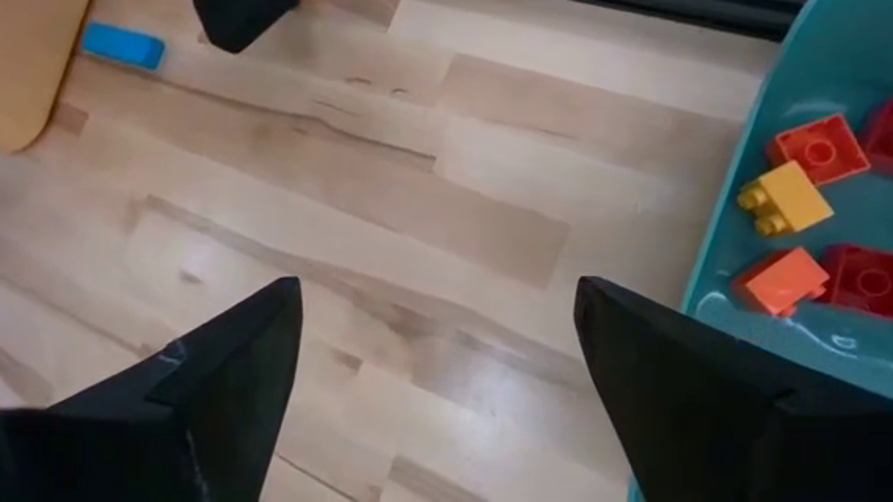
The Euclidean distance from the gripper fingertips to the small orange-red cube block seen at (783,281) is 23 centimetres.
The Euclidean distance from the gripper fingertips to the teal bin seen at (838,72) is 27 centimetres.
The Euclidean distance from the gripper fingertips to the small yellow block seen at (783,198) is 23 centimetres.
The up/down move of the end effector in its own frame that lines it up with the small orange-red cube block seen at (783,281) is 6 centimetres down.
